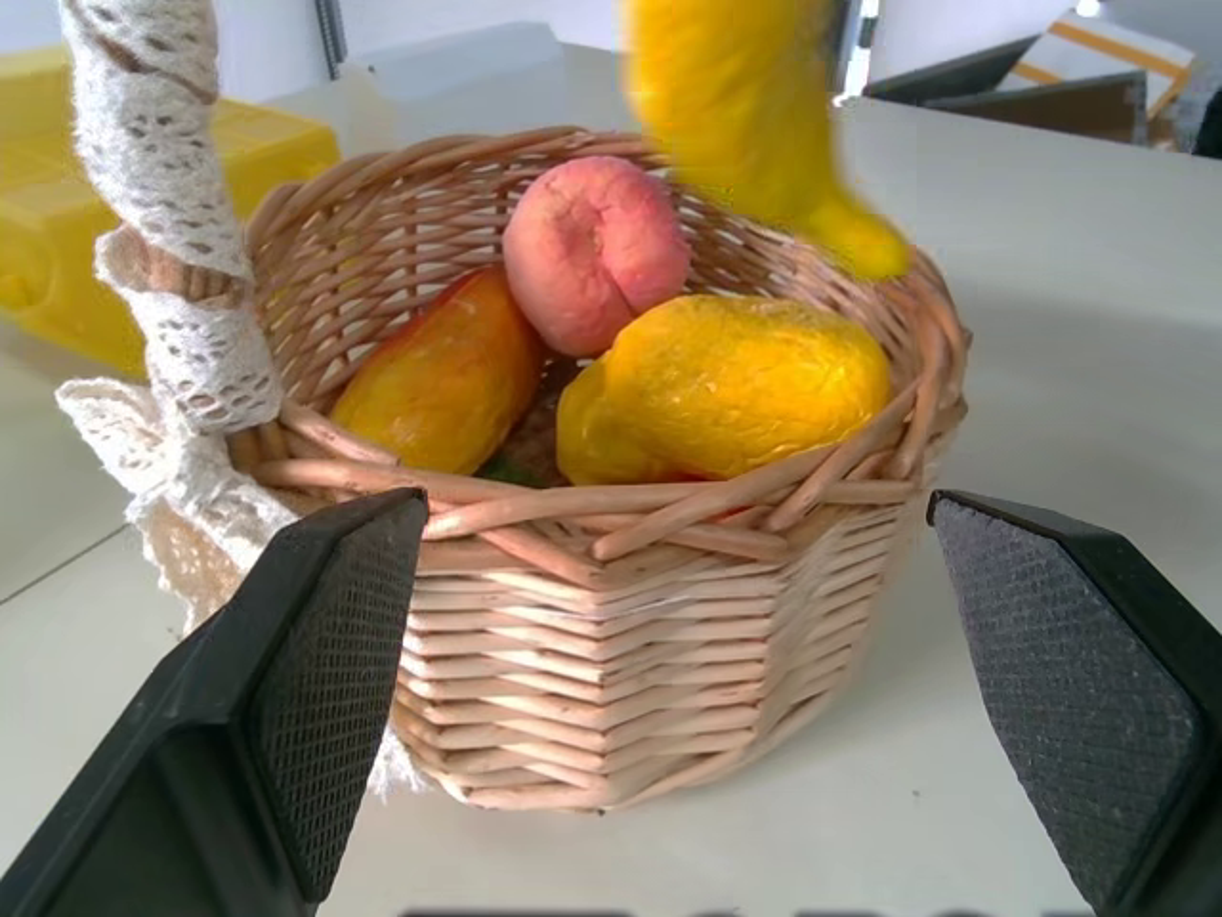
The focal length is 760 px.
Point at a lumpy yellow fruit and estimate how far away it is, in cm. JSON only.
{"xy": [737, 383], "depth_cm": 18.7}
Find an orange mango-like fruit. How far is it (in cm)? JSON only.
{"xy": [451, 375], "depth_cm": 24.9}
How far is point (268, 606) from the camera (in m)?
0.068
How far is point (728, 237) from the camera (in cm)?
27.0
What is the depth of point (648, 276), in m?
0.243
